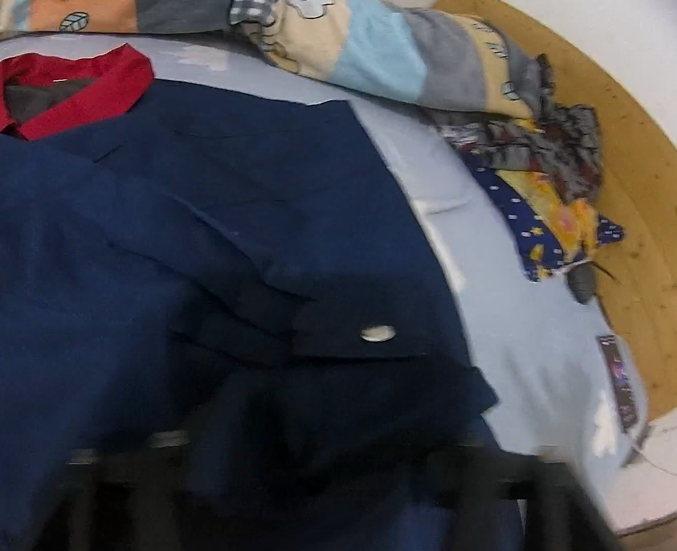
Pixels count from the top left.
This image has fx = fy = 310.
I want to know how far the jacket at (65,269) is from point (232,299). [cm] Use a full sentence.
Point (232,299) lies at a distance from the jacket at (65,269) of about 7.2 centimetres.
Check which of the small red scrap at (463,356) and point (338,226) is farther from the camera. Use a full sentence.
I can't tell, because I don't see any small red scrap.
